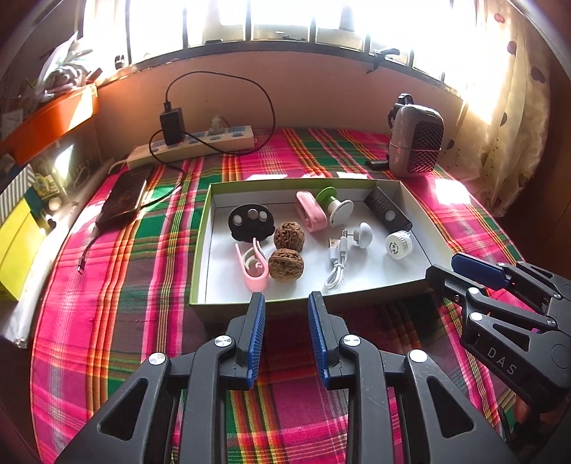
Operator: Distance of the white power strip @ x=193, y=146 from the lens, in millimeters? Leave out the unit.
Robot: 346
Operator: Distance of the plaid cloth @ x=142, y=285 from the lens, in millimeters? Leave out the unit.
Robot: 179
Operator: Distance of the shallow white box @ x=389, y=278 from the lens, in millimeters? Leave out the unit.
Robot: 197
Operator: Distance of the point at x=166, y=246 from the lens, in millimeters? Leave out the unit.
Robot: 213
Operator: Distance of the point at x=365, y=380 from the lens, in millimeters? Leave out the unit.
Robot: 56
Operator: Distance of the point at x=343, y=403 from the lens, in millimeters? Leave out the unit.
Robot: 123
